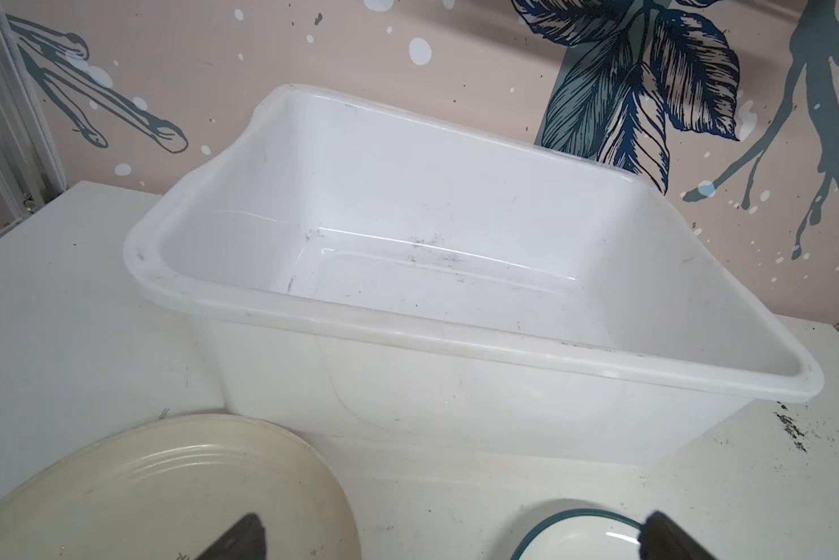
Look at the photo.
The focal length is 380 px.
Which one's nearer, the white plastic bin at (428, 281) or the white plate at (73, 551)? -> the white plate
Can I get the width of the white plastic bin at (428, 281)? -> 39.3 cm
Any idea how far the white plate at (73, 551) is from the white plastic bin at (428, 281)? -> 34.0 cm
